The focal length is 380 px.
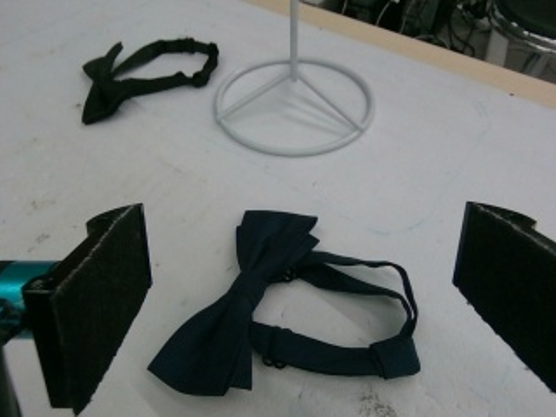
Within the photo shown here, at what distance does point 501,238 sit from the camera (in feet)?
0.286

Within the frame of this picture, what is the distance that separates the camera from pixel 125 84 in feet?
1.046

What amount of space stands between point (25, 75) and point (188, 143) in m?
0.209

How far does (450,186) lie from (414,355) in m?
0.131

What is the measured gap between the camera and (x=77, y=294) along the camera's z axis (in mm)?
66

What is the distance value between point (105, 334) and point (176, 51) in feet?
1.194

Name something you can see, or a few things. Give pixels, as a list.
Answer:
- navy bow tie (259, 304)

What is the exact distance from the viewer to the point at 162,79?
332mm

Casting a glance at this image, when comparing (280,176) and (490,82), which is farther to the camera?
(490,82)

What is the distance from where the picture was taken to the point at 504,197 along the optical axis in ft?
0.855

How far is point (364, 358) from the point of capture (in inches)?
7.35

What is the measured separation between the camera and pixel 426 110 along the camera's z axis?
0.320 m

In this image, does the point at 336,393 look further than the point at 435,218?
No

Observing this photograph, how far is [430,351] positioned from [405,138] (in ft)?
0.543

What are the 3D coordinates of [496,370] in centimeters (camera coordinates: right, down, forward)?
(10.8, 8.1, 19.2)

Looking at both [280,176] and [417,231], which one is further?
[280,176]

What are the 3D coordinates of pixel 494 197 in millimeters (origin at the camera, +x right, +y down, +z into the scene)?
(146, -8, 261)

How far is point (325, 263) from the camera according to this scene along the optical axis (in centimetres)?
22.5
